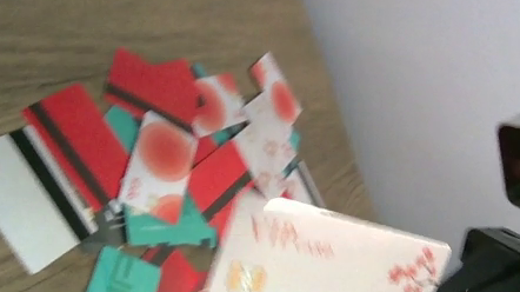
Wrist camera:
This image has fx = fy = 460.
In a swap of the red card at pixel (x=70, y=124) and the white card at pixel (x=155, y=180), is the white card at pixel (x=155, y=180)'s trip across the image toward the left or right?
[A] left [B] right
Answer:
A
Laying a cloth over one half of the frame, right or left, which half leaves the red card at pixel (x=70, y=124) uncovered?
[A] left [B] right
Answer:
B
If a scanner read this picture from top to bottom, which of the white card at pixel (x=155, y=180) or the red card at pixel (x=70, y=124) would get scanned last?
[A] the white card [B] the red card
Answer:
A
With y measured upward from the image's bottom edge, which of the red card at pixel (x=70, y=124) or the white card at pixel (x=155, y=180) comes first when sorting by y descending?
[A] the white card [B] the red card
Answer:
B
